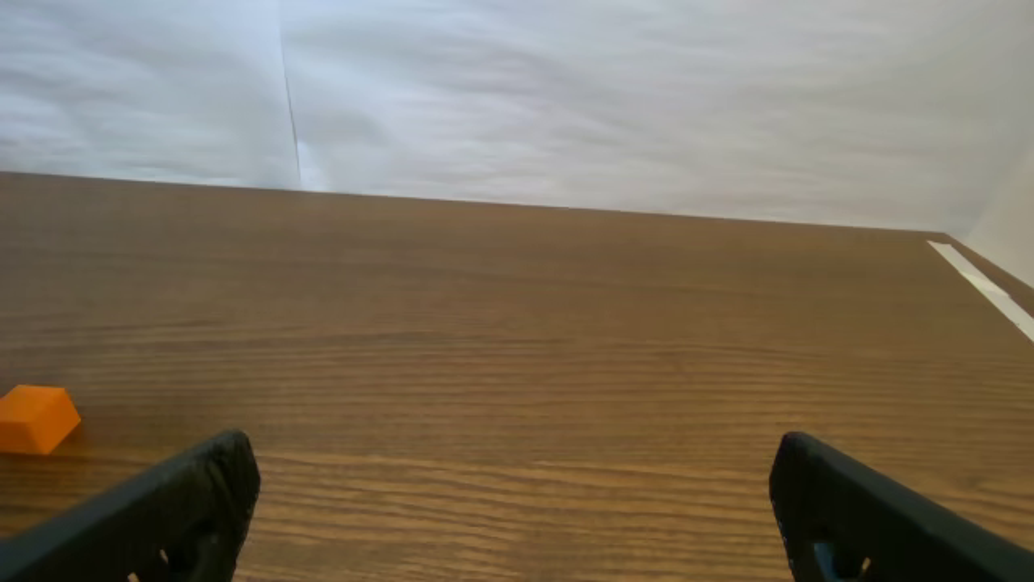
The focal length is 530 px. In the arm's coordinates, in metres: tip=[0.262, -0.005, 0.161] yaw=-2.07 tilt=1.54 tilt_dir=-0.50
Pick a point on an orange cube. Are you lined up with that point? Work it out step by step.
Orange cube: at (37, 409)
Going straight down, the gripper lands: below the image
Error right in the image ≈ -0.255 m
Error up in the image ≈ 0.142 m
Image right, in the arm's axes = (cos(yaw), sin(yaw)) = (cos(-2.07), sin(-2.07)) = (-0.479, -0.878)
Image up, in the arm's axes = (-sin(yaw), cos(yaw)) = (0.878, -0.479)
Move = error right × image right + error up × image up = -0.255 × (-0.479, -0.878) + 0.142 × (0.878, -0.479) = (0.247, 0.156) m
Goal = tip + move = (0.262, -0.005) + (0.247, 0.156) = (0.509, 0.151) m
Length of the move = √(0.247² + 0.156²) = 0.292 m
Lined up (within 0.02 m)? 0.292 ≥ 0.02, so no
